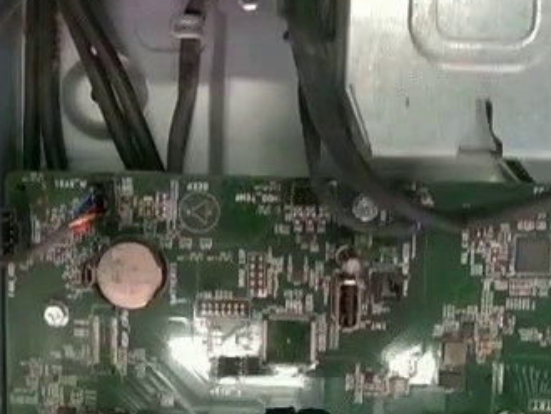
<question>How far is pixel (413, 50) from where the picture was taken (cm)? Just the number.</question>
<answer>11.7</answer>
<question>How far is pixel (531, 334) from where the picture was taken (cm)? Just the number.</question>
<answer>20.8</answer>
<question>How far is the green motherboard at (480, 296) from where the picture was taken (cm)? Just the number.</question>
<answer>20.6</answer>
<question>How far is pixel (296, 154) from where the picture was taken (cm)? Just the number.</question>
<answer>21.4</answer>
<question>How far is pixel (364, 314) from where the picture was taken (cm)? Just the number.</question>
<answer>20.7</answer>
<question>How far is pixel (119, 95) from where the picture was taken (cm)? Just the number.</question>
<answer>20.7</answer>
